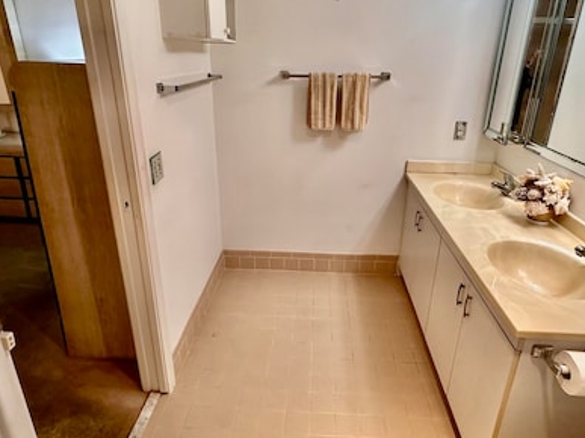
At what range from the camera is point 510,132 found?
7.24 feet

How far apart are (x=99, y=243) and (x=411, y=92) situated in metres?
2.03

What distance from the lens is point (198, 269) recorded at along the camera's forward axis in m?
2.36

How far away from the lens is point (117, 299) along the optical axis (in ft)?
6.45

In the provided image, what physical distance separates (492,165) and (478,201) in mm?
374

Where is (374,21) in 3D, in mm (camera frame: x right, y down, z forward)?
(505, -1228, 2247)

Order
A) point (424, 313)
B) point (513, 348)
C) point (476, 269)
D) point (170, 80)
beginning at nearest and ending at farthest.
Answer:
1. point (513, 348)
2. point (476, 269)
3. point (170, 80)
4. point (424, 313)

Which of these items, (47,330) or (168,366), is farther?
(47,330)

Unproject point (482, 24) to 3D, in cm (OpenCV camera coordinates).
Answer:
(116, -119, 221)

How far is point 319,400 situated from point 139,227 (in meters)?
1.20

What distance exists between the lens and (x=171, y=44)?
5.71ft

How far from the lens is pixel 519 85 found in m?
2.09

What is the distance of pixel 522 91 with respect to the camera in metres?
2.08

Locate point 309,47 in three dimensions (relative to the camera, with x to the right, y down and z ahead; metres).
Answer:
(0.11, -1.10, 2.33)

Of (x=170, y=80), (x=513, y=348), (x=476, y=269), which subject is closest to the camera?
(x=513, y=348)

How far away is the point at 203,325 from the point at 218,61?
5.51 ft

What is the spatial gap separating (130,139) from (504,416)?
165cm

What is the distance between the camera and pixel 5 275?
9.33 ft

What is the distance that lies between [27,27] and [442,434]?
3.80 meters

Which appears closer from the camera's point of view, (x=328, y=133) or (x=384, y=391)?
(x=384, y=391)

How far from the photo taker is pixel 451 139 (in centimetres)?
250

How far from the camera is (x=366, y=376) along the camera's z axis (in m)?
2.04
